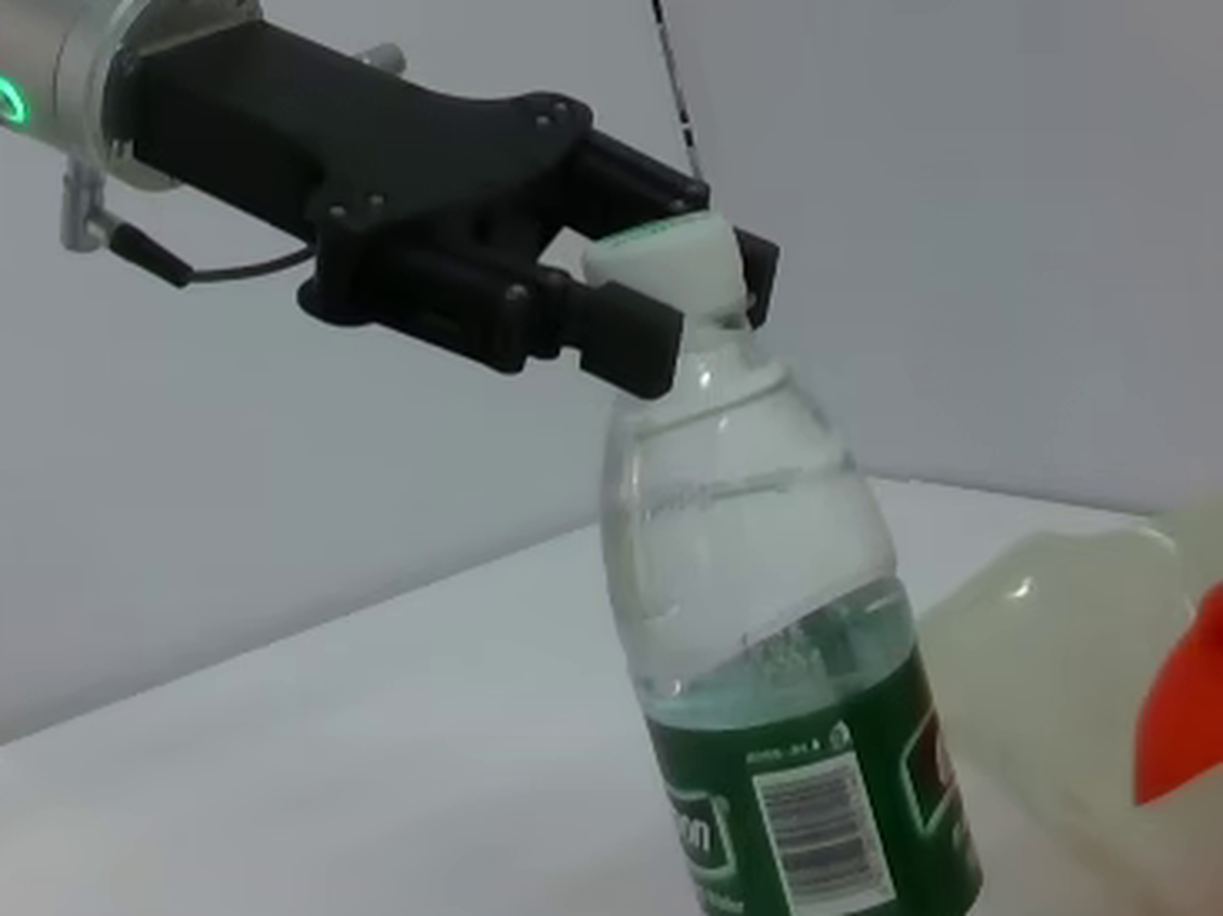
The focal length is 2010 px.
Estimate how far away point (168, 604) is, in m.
0.906
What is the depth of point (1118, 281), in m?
0.764
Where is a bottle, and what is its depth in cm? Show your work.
Pixel: (761, 604)
Edge pixels: (627, 661), (897, 586)
Apparent size = √((897 − 627)² + (661 − 586)²) = 280 px
Real size ≈ 5.9 cm
Distance = focal length × real size / apparent size = 2010 × 5.9 / 280 = 42.4 cm
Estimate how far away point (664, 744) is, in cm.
42.4
